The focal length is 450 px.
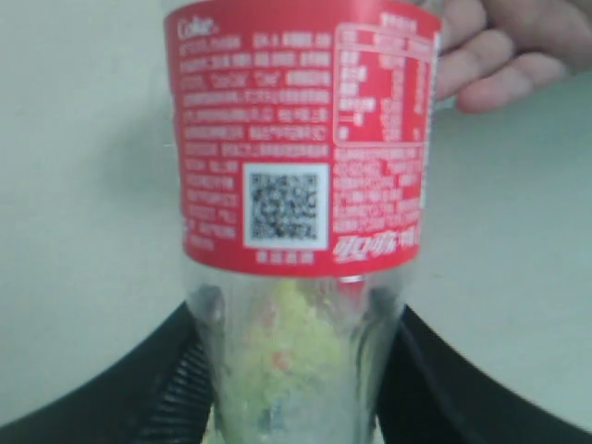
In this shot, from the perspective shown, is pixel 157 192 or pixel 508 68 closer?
pixel 508 68

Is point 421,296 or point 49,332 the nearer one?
point 421,296

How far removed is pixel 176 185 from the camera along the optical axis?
326 mm

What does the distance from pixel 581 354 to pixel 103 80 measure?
0.370 metres

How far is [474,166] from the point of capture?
0.297 metres

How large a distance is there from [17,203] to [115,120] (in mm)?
97

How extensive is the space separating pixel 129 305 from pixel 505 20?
290 mm

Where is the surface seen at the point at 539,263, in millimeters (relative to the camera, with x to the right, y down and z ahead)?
(154, 39, 289)

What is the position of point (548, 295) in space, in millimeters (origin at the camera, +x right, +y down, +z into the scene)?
(159, 59, 288)

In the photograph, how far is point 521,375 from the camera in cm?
28.8

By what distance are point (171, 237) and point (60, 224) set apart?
0.086 meters

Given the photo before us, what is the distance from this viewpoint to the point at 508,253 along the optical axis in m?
0.292

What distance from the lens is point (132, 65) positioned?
333mm

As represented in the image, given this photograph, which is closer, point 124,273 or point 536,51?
point 536,51

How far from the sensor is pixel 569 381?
0.283m

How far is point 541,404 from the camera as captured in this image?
286 mm

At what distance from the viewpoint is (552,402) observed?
28.5 cm

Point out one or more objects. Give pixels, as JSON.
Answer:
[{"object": "red-labelled bottle", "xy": [301, 139]}]
